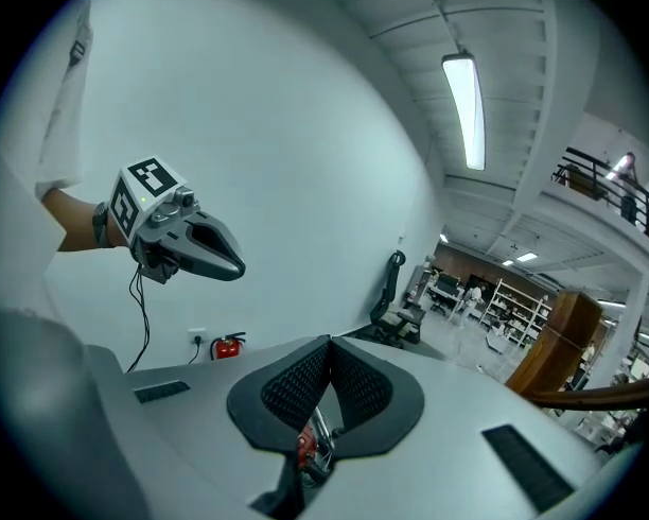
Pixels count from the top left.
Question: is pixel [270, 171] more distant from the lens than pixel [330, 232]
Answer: no

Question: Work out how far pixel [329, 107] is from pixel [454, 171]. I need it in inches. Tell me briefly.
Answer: That's roughly 88.9 in.

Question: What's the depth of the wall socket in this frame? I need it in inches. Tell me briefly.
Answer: Somewhere near 27.4 in.

